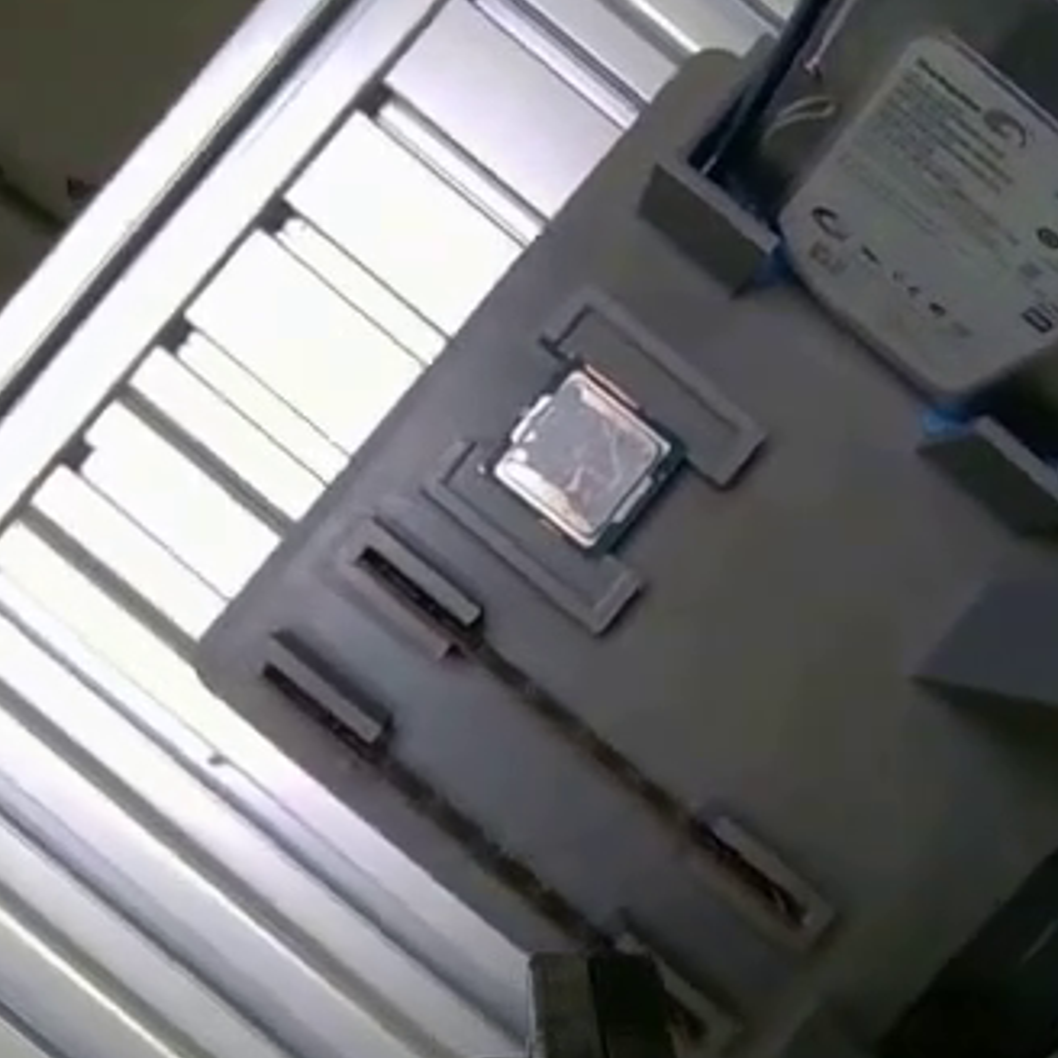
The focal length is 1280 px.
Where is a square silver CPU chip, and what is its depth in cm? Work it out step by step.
Location: (582, 459)
Opposite edges: (527, 411), (641, 505)
Apparent size = √((641 - 527)² + (505 - 411)²) = 148 px
True size ≈ 3.6 cm
Distance = focal length × true size / apparent size = 1280 × 3.6 / 148 = 31.1 cm
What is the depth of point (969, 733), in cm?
32.1
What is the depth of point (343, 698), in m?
0.297
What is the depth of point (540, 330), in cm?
31.7
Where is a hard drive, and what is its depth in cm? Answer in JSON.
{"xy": [1024, 191], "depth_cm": 21.7}
